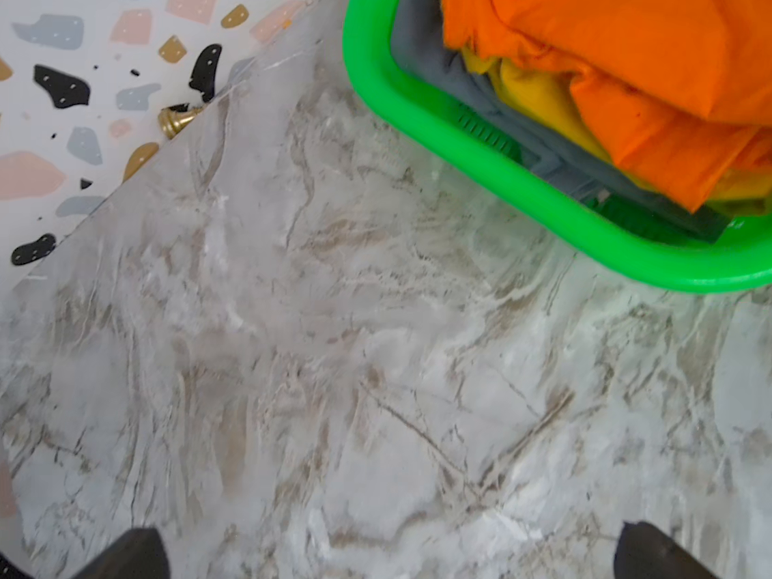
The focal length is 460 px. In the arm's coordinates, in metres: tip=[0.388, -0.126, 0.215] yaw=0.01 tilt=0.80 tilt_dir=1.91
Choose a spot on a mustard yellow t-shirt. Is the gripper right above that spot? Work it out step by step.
Mustard yellow t-shirt: pixel (533, 99)
Spot straight below the gripper: (499, 464)
Gap right in the image ≈ 0.037 m
Gap up in the image ≈ 0.182 m
Image right, in the arm's axes = (cos(yaw), sin(yaw)) = (cos(0.01), sin(0.01)) = (1.000, 0.010)
Image up, in the arm's axes = (-sin(yaw), cos(yaw)) = (-0.010, 1.000)
Move = gap right × image right + gap up × image up = 0.037 × (1.000, 0.010) + 0.182 × (-0.010, 1.000) = (0.035, 0.182) m
New position = tip + move = (0.388, -0.126) + (0.035, 0.182) = (0.423, 0.056) m
Distance to move = √(0.035² + 0.182²) = 0.185 m
Lined up (within 0.02 m)? 0.185 ≥ 0.02, so no
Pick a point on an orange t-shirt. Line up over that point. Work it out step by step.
Orange t-shirt: pixel (740, 5)
Spot straight below the gripper: (499, 464)
Gap right in the image ≈ 0.127 m
Gap up in the image ≈ 0.191 m
Image right, in the arm's axes = (cos(yaw), sin(yaw)) = (cos(0.01), sin(0.01)) = (1.000, 0.010)
Image up, in the arm's axes = (-sin(yaw), cos(yaw)) = (-0.010, 1.000)
Move = gap right × image right + gap up × image up = 0.127 × (1.000, 0.010) + 0.191 × (-0.010, 1.000) = (0.125, 0.192) m
New position = tip + move = (0.388, -0.126) + (0.125, 0.192) = (0.513, 0.066) m
Distance to move = √(0.125² + 0.192²) = 0.229 m
Already lined up (within 0.02 m)? 0.229 ≥ 0.02, so no
